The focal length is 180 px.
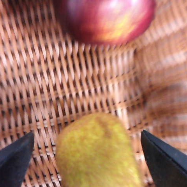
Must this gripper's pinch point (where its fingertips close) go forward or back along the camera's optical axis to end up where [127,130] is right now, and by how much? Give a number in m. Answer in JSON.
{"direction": "forward", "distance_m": 0.028}

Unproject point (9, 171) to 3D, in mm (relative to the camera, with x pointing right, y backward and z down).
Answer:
(-43, -90, 40)

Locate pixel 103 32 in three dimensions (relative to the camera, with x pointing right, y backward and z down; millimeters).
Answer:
(6, -109, -37)

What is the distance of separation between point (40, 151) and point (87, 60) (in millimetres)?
84

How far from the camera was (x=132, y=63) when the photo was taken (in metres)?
0.15

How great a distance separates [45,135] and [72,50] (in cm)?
7.4

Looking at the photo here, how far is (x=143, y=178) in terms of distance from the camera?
5.96 inches

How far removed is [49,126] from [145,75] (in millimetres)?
89

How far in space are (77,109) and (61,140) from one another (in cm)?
4.7

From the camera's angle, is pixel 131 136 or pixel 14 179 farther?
pixel 131 136

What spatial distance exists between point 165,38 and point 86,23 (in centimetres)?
5.8

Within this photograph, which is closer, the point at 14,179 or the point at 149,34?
the point at 14,179

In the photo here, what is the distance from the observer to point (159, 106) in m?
0.14

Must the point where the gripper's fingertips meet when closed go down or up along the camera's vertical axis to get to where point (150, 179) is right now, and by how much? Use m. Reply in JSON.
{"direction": "down", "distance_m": 0.042}

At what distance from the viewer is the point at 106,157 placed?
0.10 metres

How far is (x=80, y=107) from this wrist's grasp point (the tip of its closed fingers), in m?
0.03

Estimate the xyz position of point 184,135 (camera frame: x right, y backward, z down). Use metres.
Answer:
(0.065, -0.129, 0.030)

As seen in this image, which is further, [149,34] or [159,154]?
[149,34]

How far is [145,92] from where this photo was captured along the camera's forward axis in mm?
151

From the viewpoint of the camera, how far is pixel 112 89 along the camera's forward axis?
0.495 feet

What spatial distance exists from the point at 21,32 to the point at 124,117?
0.11 metres

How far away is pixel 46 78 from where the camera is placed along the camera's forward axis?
5.69 inches

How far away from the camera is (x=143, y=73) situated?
0.15 metres

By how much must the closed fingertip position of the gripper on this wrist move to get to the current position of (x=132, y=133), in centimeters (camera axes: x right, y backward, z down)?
(3.6, -2.8, 0.4)

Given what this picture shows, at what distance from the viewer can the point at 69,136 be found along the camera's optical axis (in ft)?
0.33
